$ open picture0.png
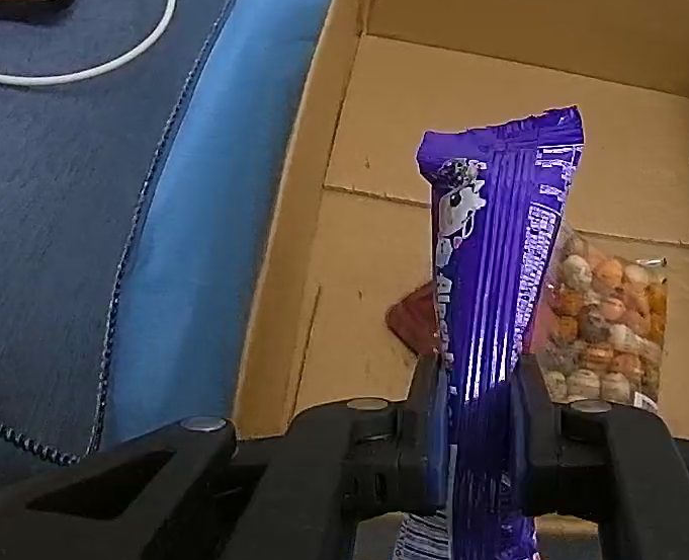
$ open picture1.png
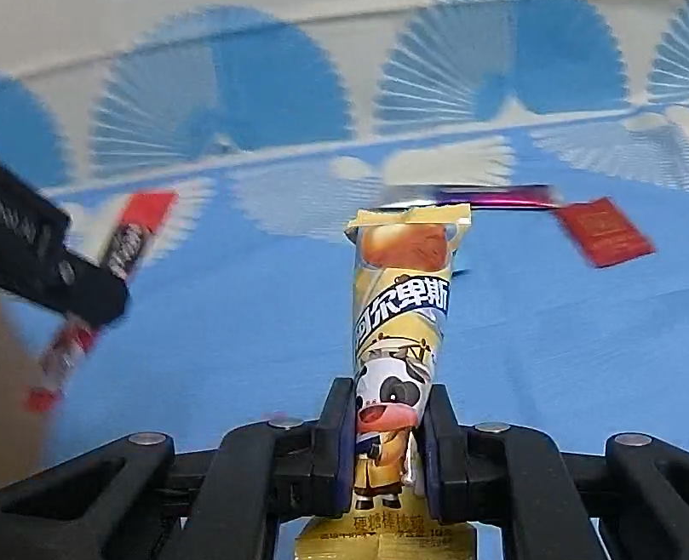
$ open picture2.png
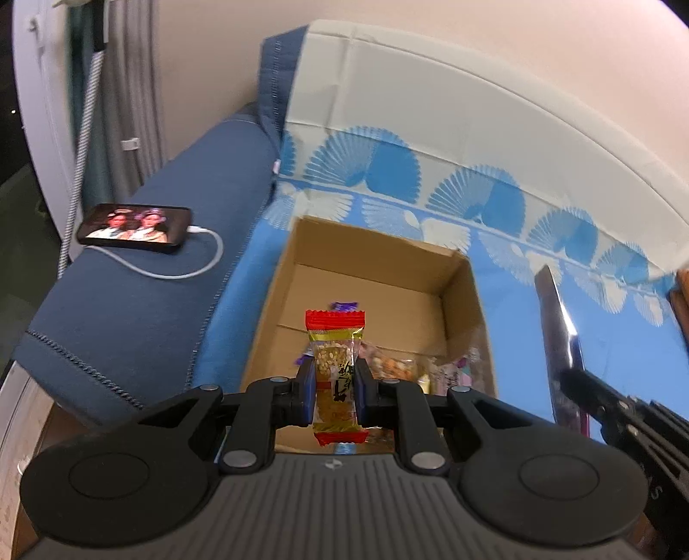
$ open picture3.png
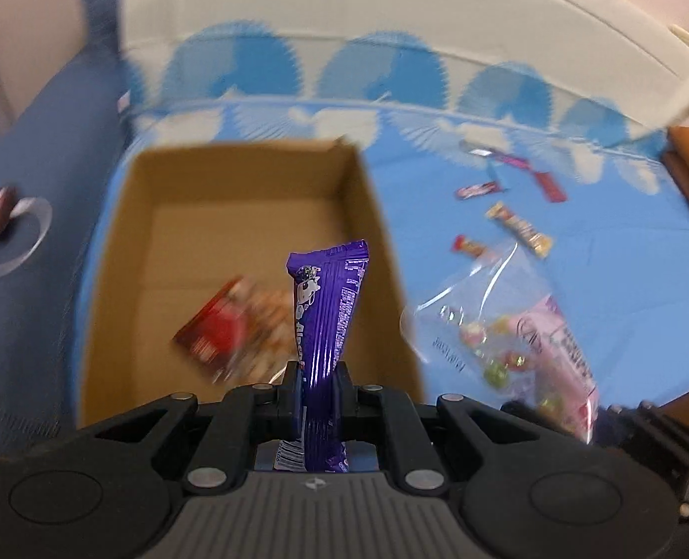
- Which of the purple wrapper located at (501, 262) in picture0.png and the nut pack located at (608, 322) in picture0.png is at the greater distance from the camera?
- The nut pack.
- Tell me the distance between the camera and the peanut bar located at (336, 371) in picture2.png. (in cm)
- Approximately 14.2 cm.
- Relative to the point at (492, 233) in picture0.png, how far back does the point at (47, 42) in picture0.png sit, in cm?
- Approximately 17.9 cm.
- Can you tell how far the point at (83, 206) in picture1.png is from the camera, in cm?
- Approximately 63.7 cm.
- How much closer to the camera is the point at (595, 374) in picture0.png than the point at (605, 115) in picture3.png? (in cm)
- 37.1 cm.
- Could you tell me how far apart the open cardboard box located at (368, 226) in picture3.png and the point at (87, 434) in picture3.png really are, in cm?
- Approximately 36.9 cm.
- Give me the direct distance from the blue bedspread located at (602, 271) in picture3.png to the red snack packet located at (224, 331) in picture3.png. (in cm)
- Approximately 62.4 cm.
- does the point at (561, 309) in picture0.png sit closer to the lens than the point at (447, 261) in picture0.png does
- Nope.
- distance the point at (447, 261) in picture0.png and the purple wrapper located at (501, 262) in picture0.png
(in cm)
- Approximately 1.1 cm.
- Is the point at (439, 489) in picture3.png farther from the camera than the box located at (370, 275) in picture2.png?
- Nope.
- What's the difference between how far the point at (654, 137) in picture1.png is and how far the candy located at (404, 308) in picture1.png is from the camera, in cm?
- Approximately 42.1 cm.
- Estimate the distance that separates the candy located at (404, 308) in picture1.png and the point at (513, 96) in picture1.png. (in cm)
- Approximately 53.5 cm.
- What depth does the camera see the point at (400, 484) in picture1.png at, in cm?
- Approximately 11.6 cm.
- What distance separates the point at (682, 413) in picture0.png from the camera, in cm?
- Approximately 37.7 cm.
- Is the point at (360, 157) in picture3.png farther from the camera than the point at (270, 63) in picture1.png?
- Nope.
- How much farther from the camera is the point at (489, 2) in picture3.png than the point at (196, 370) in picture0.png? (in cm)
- 13.0 cm.
